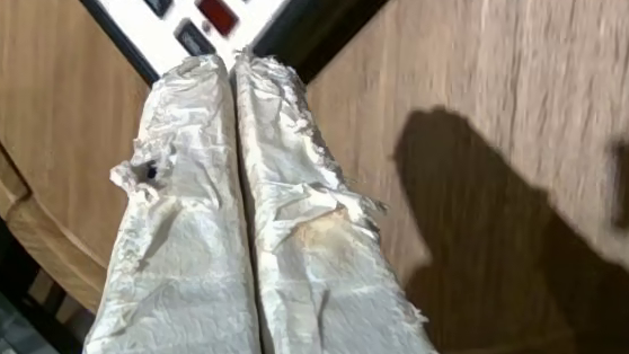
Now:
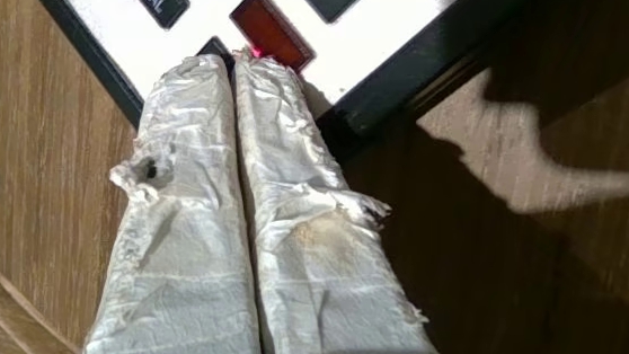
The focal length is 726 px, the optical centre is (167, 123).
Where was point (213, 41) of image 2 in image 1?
[185, 20]
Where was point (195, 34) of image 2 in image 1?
[176, 19]
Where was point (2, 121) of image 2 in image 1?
[62, 112]
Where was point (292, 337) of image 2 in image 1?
on the gripper
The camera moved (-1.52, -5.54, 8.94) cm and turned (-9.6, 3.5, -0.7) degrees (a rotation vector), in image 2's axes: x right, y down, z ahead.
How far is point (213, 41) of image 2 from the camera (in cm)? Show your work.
Match in image 1: (185, 20)
Lens distortion: small
Without the rotation = (185, 20) rotated by (9.6, -3.5, 0.7) degrees = (142, -108)
Shift in y = -108 - 41 = -149 px
Pixels from centre = -108 - 123 = -231 px
Depth = (focal length × move down - pixels from centre × move ahead) / shift = (726 × (-5.54) - (-231) × 8.94) / (-149) = (-4022.04 - (-2065.14)) / (-149) = -1956.9 / (-149) = 13.1 cm
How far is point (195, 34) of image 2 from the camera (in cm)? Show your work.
Match in image 1: (176, 19)
Lens distortion: small
Without the rotation = (176, 19) rotated by (9.6, -3.5, 0.7) degrees = (133, -110)
Shift in y = -110 - 34 = -144 px
Pixels from centre = -110 - 123 = -233 px
Depth = (focal length × move down - pixels from centre × move ahead) / shift = (726 × (-5.54) - (-233) × 8.94) / (-144) = (-4022.04 - (-2083.02)) / (-144) = -1939.02 / (-144) = 13.5 cm
